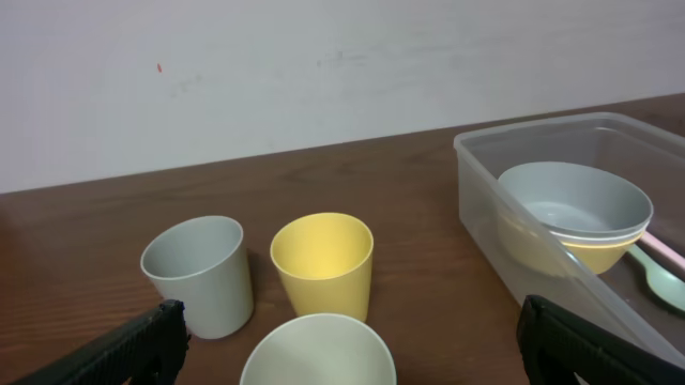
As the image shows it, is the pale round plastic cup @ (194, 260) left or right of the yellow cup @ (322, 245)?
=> Left.
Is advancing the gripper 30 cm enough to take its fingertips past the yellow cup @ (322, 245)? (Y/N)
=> Y.
